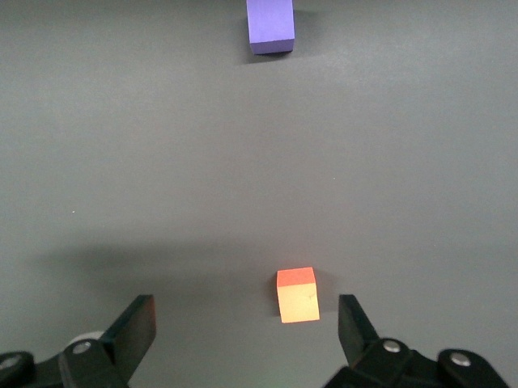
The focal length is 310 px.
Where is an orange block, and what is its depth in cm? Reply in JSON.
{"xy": [296, 295], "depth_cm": 48.5}
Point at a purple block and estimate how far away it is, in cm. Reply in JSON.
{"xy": [269, 24], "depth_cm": 41.9}
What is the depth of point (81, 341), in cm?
11.0
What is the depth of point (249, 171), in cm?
51.2
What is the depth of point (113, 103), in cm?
50.5
